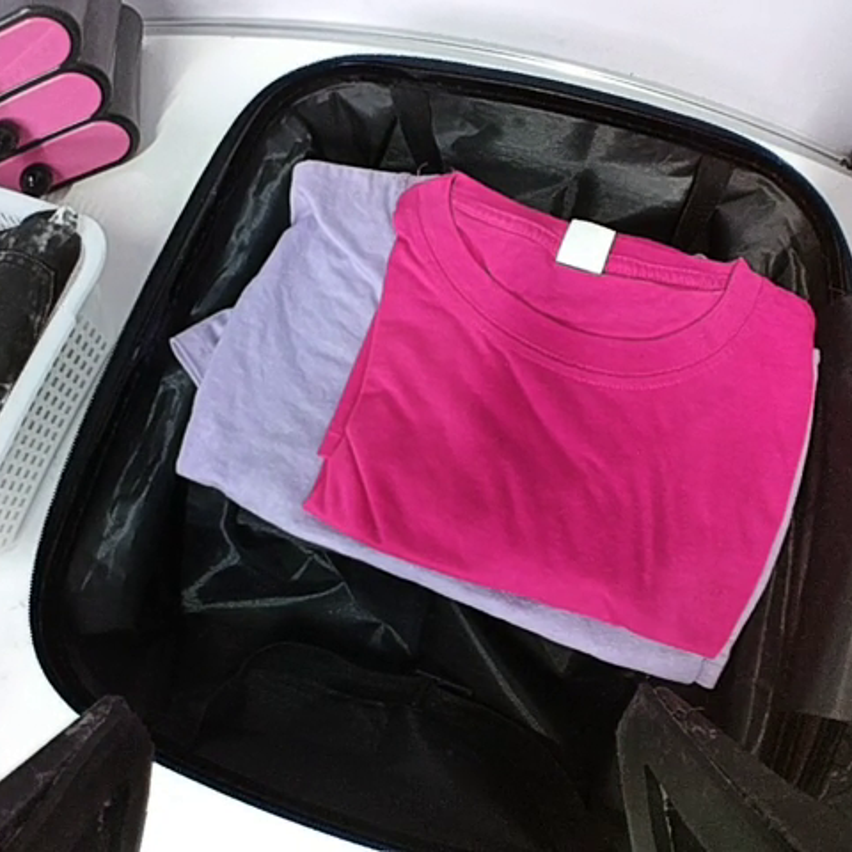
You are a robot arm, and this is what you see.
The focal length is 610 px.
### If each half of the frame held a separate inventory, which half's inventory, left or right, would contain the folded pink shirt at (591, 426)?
right

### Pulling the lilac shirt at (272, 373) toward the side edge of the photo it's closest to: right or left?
left

